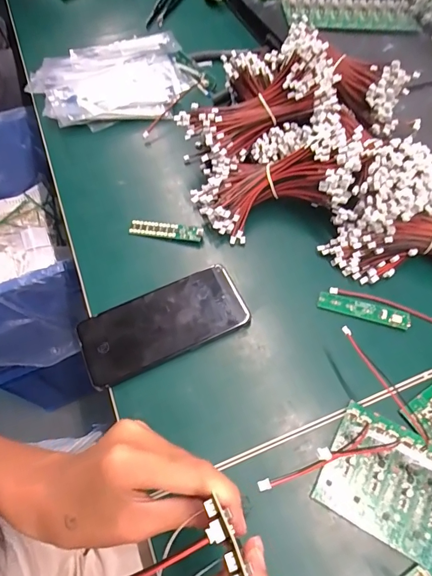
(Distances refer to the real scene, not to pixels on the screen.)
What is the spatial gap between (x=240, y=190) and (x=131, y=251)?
13.3 cm

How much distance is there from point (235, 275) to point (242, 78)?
243mm

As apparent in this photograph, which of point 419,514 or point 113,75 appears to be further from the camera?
point 113,75

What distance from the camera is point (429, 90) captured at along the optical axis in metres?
0.501

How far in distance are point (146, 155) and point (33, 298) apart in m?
0.291

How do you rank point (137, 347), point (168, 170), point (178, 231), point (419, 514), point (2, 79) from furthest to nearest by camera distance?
1. point (2, 79)
2. point (168, 170)
3. point (178, 231)
4. point (137, 347)
5. point (419, 514)

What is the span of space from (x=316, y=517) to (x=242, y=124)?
37.3 centimetres

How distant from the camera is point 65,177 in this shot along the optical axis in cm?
47.1

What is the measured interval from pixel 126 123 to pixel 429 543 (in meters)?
0.532

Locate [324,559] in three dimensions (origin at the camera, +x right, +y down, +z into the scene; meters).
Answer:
(0.079, 0.198, 0.278)

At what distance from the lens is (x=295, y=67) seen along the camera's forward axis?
15.37 inches

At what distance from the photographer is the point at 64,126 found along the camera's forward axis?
18.98 inches

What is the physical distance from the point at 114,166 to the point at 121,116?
77mm

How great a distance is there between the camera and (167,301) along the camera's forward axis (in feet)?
1.211

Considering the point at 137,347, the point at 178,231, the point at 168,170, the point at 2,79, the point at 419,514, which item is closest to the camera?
the point at 419,514

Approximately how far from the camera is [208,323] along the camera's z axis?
358 mm

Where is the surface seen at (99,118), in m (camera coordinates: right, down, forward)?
(-0.148, -0.216, 0.487)

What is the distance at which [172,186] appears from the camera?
0.451 meters

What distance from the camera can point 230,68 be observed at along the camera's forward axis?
450mm

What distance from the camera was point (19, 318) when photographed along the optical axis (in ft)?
1.983

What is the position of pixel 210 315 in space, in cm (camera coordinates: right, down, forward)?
(-0.5, 2.6, 36.1)

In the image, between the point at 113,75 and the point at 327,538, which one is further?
the point at 113,75

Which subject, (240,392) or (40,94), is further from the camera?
(40,94)
